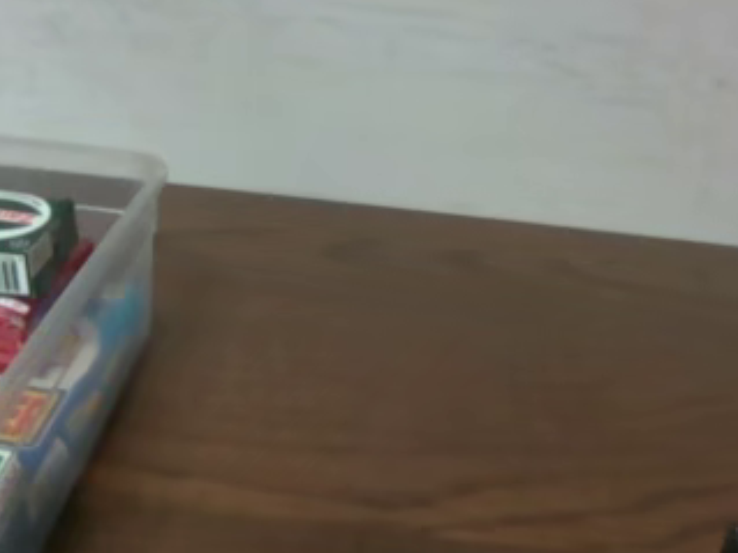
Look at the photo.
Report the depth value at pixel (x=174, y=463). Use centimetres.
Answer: Depth: 33.9 cm.
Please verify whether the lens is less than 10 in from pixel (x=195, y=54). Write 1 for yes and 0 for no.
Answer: 0
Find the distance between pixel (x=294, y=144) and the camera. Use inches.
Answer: 23.5 in.
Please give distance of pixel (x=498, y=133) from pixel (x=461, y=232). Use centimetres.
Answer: Around 8.2 cm, point to point.
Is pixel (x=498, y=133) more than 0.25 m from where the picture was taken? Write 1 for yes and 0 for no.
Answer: 1
